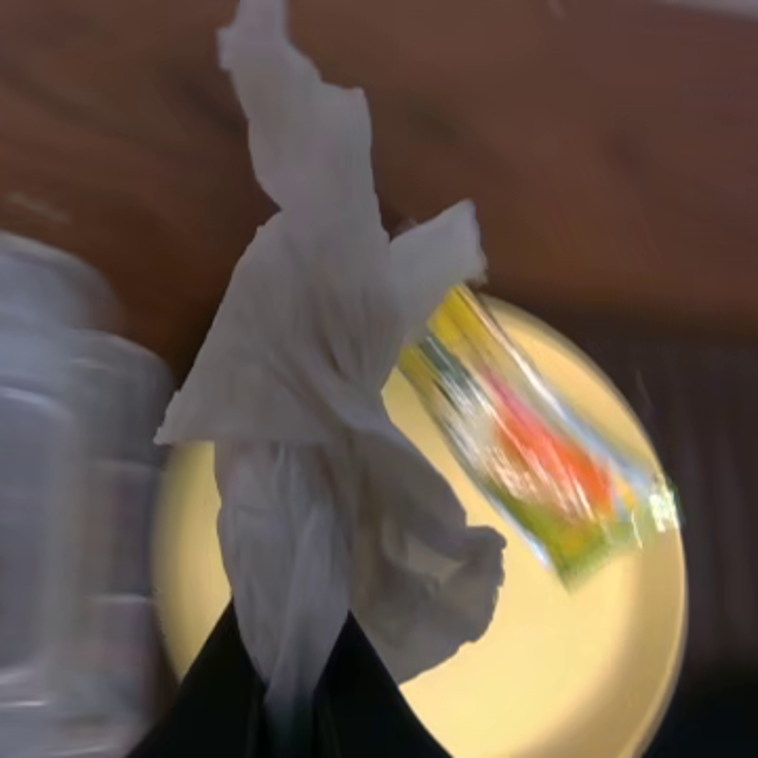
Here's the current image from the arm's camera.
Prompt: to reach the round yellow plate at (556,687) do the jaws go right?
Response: Yes.

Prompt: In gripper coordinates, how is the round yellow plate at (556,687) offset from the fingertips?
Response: Right: 10.2 cm, down: 13.8 cm, forward: 10.3 cm.

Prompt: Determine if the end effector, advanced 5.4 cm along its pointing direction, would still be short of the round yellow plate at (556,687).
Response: Yes.

